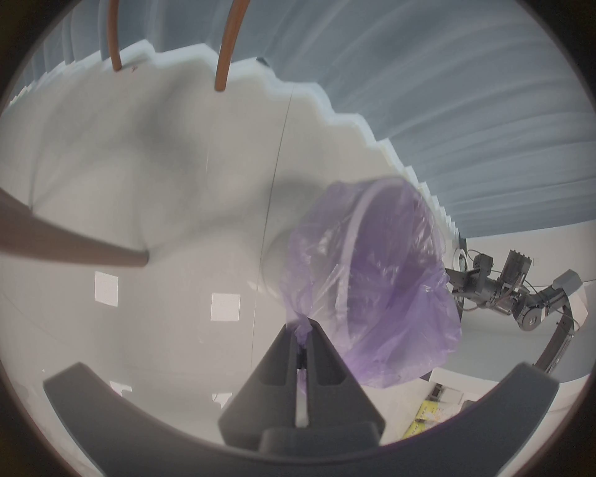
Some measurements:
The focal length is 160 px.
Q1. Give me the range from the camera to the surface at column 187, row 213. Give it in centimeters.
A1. 25.2 cm.

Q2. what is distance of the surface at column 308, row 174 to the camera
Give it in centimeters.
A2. 39.0 cm.

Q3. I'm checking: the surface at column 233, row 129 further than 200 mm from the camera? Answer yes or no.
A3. Yes.

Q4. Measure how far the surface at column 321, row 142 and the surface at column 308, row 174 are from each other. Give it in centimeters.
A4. 13.2 cm.

